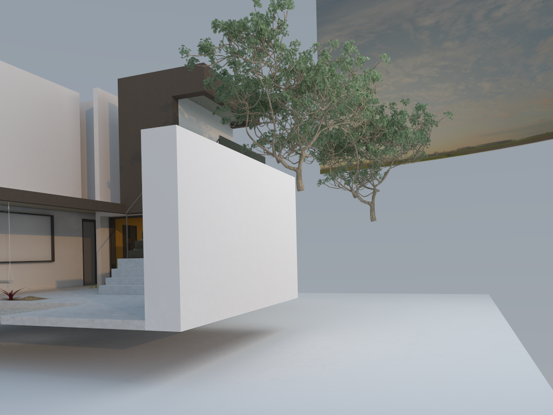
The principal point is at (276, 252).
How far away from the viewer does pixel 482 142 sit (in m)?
19.5

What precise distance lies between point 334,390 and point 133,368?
9.32 feet

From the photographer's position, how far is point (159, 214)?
552 cm

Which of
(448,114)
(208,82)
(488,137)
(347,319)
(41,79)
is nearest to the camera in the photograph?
(347,319)

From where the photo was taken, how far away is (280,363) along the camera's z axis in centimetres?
652

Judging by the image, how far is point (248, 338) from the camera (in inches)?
337

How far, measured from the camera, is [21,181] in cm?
1240

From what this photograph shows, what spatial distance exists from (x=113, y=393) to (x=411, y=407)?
10.4 feet

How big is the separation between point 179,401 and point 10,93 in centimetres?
1081

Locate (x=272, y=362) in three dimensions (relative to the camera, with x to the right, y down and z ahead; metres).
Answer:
(-0.05, 1.52, 6.59)

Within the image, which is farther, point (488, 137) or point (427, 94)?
point (427, 94)

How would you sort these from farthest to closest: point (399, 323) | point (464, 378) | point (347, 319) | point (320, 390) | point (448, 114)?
1. point (448, 114)
2. point (347, 319)
3. point (399, 323)
4. point (464, 378)
5. point (320, 390)

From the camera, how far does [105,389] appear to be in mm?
5429

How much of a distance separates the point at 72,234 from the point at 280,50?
837cm

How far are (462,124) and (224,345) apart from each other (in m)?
16.4

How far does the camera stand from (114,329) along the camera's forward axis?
9.99 m

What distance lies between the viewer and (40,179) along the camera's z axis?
42.5 ft

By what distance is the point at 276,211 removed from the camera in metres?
8.38

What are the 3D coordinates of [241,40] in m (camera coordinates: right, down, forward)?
(-0.67, -4.00, 8.99)

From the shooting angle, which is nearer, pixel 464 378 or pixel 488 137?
pixel 464 378

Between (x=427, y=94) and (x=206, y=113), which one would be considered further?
(x=427, y=94)

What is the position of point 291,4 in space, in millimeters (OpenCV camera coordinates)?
(285, -4774, 9163)

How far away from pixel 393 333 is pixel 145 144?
5.57 m
